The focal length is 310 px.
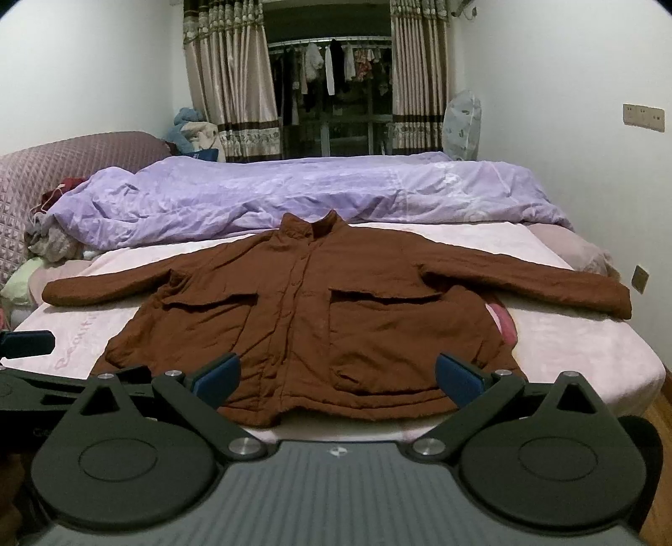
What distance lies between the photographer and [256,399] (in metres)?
0.23

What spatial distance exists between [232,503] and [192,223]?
0.92 metres

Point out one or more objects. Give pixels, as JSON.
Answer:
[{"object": "sleeve cuff", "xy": [618, 300]}]

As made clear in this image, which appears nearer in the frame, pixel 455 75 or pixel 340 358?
pixel 340 358

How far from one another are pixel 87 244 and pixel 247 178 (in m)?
0.67

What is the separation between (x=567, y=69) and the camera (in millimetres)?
1034

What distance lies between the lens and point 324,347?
27.8cm

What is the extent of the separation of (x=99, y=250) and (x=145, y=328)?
2.561 ft

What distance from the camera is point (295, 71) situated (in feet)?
9.27

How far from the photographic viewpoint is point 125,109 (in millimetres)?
1808

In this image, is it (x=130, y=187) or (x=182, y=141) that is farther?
(x=182, y=141)

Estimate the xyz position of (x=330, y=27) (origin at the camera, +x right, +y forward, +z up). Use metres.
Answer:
(-0.082, 2.555, 2.718)

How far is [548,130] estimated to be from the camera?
137.7cm

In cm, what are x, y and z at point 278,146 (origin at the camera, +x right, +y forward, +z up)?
(-53.1, 257.0, 118.8)

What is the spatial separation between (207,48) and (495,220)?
2.92m

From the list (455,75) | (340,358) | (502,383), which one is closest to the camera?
(502,383)

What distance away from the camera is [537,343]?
0.29m

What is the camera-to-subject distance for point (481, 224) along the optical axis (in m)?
0.80
